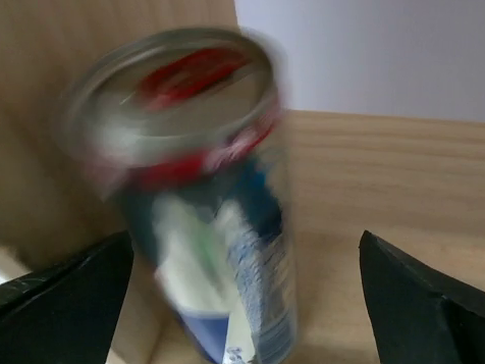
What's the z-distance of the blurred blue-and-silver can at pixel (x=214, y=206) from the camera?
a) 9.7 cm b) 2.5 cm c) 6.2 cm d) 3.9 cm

a) 9.7 cm

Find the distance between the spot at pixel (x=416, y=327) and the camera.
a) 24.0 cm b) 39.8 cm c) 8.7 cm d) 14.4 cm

c) 8.7 cm

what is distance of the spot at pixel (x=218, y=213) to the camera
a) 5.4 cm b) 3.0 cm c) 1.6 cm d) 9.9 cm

d) 9.9 cm

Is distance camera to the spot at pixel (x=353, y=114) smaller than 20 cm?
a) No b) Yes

a) No

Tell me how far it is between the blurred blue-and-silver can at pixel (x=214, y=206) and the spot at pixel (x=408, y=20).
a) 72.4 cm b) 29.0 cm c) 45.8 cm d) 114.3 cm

b) 29.0 cm

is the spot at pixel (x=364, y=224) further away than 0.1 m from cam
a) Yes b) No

a) Yes

